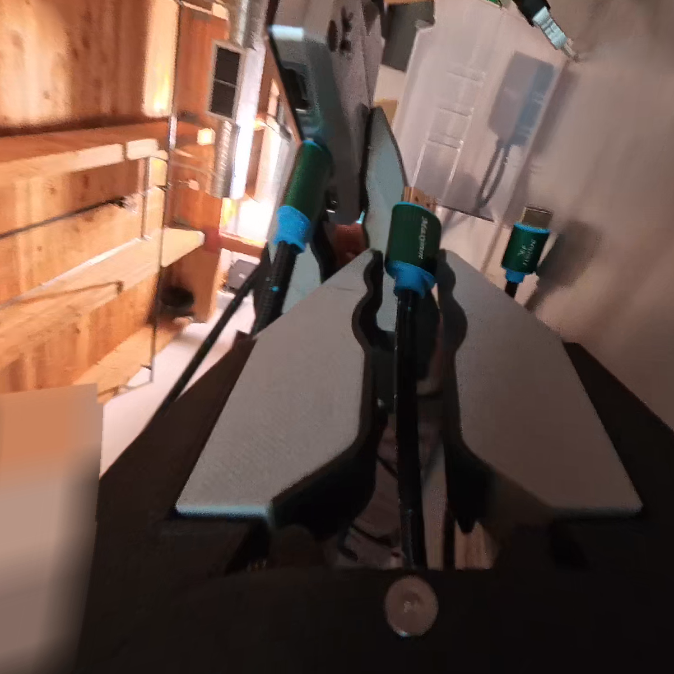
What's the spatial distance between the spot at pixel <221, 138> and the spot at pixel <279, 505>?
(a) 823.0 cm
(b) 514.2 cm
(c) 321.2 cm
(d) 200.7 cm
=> b
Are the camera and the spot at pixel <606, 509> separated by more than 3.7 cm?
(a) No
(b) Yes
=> b
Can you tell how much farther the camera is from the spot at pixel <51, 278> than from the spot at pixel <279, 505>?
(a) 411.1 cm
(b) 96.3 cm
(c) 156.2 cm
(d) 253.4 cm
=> a
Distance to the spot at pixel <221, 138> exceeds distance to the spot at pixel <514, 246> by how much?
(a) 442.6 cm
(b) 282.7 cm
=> a
